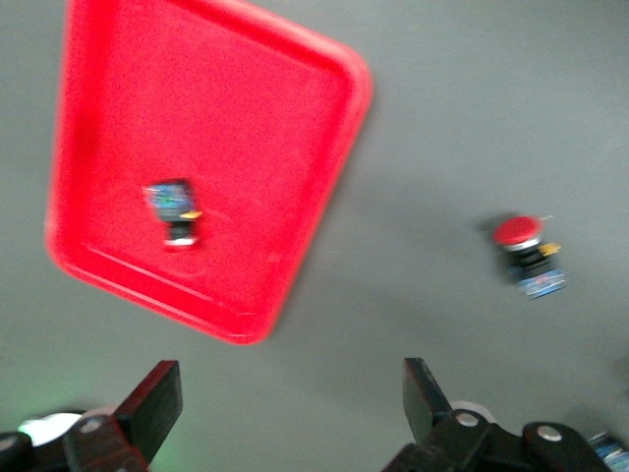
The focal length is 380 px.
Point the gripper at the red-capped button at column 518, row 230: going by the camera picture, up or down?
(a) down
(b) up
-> b
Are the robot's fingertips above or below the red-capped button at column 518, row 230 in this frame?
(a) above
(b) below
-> b
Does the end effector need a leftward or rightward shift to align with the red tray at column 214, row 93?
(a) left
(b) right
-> a
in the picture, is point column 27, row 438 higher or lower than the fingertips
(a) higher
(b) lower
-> b
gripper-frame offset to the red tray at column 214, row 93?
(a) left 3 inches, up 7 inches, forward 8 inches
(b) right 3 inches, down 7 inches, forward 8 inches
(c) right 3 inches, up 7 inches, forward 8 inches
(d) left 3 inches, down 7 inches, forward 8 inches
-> a
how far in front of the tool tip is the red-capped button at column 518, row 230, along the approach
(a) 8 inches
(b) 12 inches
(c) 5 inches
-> a
